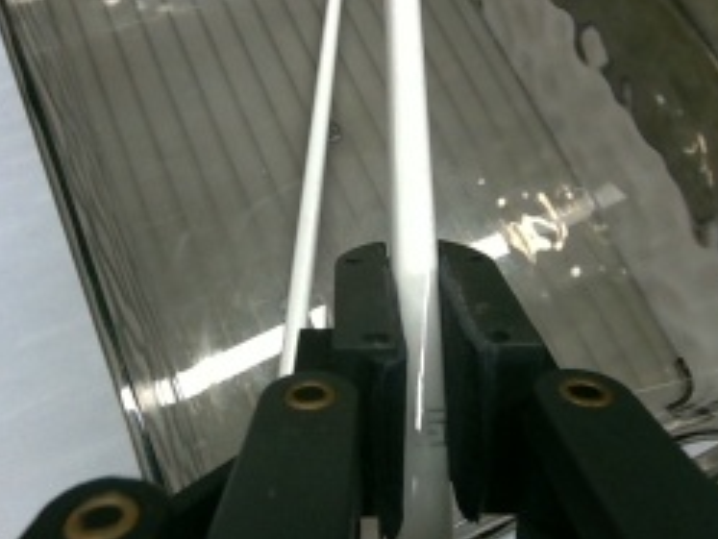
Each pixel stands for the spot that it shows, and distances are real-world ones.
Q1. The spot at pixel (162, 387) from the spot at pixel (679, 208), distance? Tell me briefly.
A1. roughly 0.157 m

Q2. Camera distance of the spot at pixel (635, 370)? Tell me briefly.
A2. I'd estimate 0.198 m.

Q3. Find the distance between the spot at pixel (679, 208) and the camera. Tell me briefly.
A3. About 0.178 m from the camera.

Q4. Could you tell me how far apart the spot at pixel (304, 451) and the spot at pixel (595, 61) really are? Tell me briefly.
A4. About 0.170 m.

